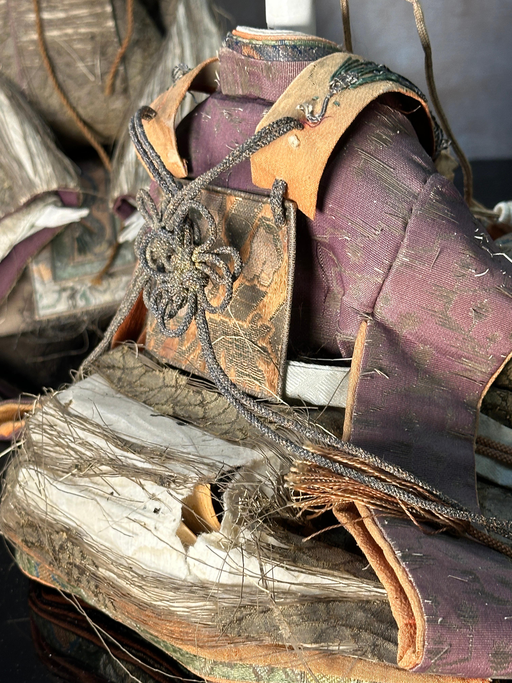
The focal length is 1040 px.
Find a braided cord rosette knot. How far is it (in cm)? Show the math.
Pixel: (182, 264)
Opposite edges: (144, 190), (188, 328)
Size in pixels = √((188 - 144)² + (328 - 190)²) = 145 px
True size ≈ 3.7 cm
Depth = focal length · true size / size in pixels = 1040 · 3.7 / 145 = 26.5 cm
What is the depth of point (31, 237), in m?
0.37
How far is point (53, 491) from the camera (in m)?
0.28
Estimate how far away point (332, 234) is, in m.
0.26
